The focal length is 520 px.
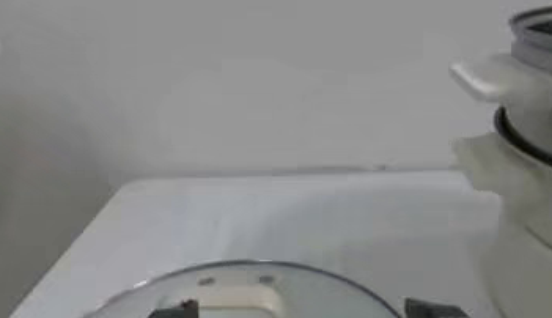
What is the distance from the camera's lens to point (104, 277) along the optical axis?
482 mm

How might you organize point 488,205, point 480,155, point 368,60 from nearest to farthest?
point 480,155 → point 488,205 → point 368,60

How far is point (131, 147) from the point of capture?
2.330 feet

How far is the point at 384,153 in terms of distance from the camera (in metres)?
0.684

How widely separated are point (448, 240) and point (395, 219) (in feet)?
0.215

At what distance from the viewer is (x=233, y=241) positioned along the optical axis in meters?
0.535

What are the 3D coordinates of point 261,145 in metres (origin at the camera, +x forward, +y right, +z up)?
(0.694, -0.019, 0.017)

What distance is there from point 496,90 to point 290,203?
34.1cm

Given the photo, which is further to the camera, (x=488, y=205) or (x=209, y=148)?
(x=209, y=148)

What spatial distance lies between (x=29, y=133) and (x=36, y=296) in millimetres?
327

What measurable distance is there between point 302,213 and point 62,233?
398 mm

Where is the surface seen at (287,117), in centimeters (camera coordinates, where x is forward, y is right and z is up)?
(67.9, 1.4, 5.3)

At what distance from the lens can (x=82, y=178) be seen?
2.406 ft

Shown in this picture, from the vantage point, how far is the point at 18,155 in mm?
727

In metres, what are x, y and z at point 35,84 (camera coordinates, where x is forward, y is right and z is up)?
(0.690, -0.319, 0.098)

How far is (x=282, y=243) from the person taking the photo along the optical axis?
1.722 ft

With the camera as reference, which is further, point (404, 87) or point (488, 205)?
point (404, 87)

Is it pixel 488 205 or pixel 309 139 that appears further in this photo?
pixel 309 139

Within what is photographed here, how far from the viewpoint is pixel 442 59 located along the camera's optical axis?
0.638 metres

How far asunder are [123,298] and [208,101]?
0.311m

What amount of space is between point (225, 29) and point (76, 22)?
18.9 cm

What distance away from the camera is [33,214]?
0.760 metres

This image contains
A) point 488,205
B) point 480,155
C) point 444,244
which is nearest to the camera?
point 480,155
